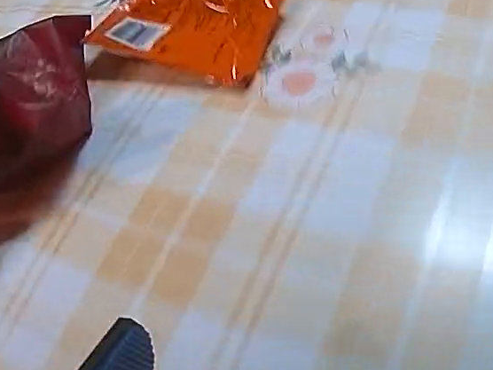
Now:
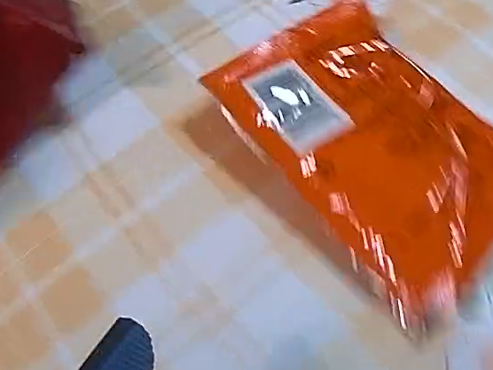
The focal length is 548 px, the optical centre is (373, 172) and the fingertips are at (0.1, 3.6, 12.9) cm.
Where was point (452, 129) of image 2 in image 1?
[225, 5]
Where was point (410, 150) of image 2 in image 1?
[206, 23]
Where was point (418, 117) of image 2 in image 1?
[204, 7]
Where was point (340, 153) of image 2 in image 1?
[168, 40]
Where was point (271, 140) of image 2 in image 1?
[132, 50]
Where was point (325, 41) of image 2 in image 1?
[142, 1]
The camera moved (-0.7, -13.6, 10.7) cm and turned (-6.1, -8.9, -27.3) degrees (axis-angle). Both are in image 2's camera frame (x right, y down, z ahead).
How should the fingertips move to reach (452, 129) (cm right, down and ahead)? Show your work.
In image 1: (225, 5)
Lens distortion: too large to triangulate
Depth ≈ 19.5 cm
Right of the camera = (x - centre x) * depth / focal length = (452 - 373) * 19.5 / 548 = 2.8 cm
Down from the camera = (y - centre y) * depth / focal length = (129 - 172) * 19.5 / 548 = -1.5 cm
Offset = (right, down, depth) - fingertips = (2.8, -1.5, 19.5) - (0.1, 3.6, 12.9) = (2.7, -5.1, 6.6) cm
Would the fingertips close on that exact spot? no
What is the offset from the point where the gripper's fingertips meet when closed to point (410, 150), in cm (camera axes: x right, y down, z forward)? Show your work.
In image 1: (206, 23)
Lens distortion: too large to triangulate
Depth ≈ 19.0 cm
Right of the camera = (x - centre x) * depth / focal length = (410 - 373) * 19.0 / 548 = 1.3 cm
Down from the camera = (y - centre y) * depth / focal length = (150 - 172) * 19.0 / 548 = -0.8 cm
Offset = (right, down, depth) - fingertips = (1.3, -0.8, 19.0) - (0.1, 3.6, 12.9) = (1.2, -4.4, 6.1) cm
Would the fingertips close on that exact spot? no
